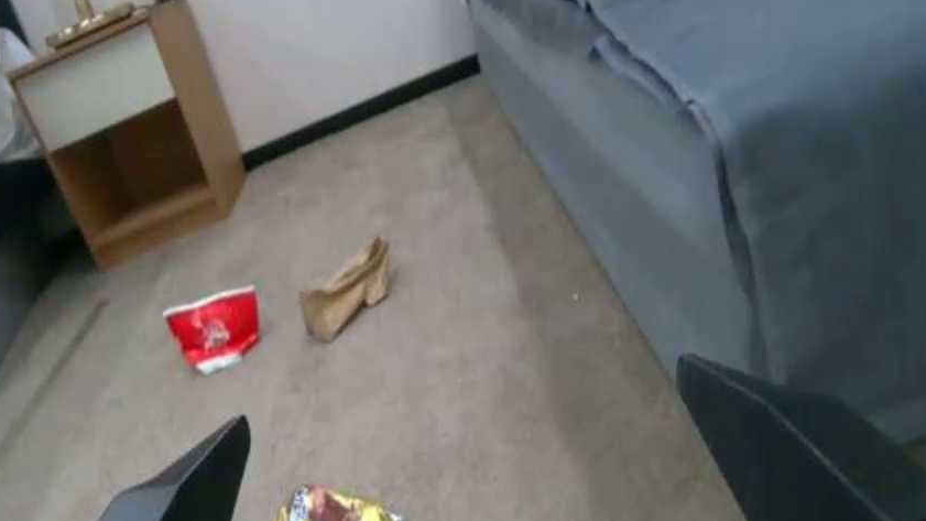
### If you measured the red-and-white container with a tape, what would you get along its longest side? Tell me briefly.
Roughly 14.1 cm.

